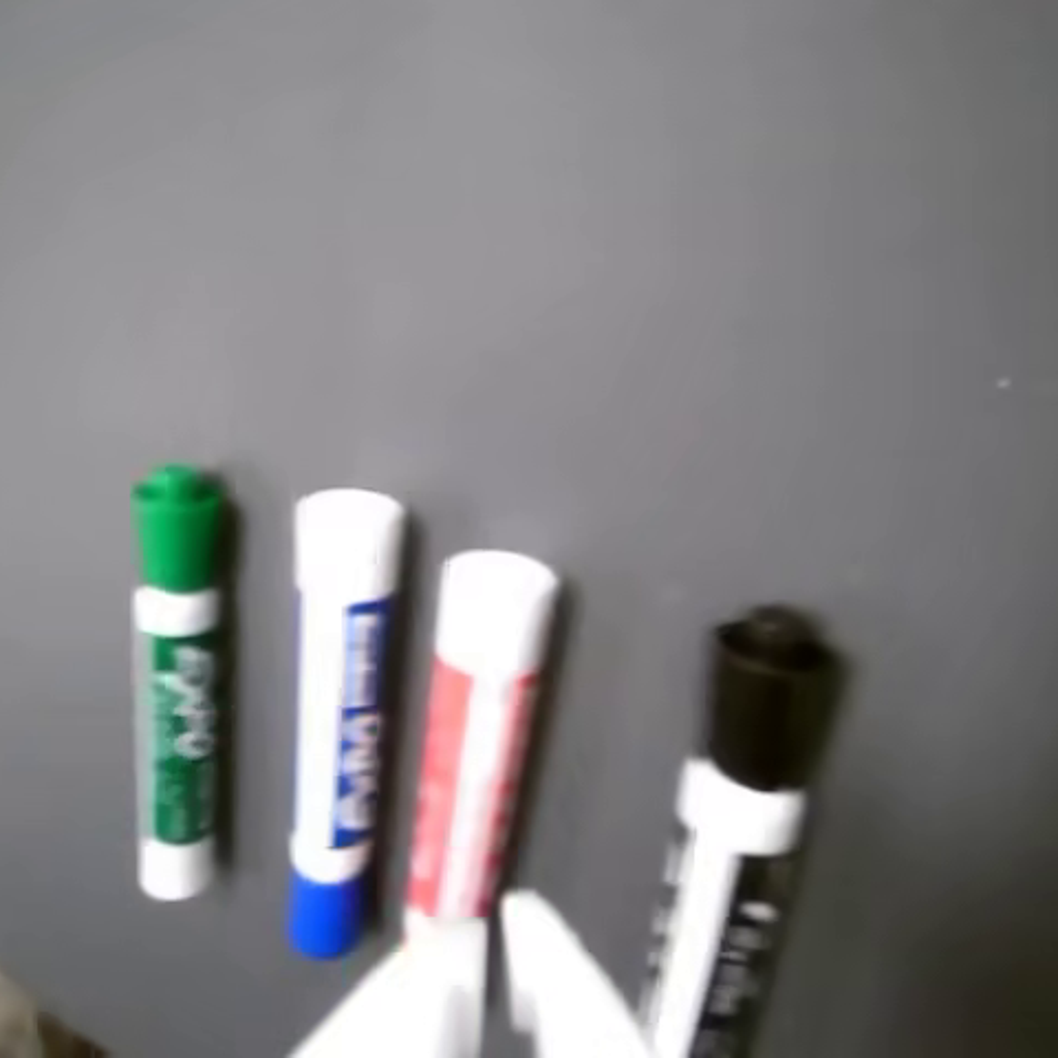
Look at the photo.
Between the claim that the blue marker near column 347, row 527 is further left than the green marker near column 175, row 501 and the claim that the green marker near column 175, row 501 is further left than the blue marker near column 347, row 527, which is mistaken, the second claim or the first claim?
the first claim
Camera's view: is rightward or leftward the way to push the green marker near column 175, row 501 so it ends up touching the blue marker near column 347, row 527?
rightward
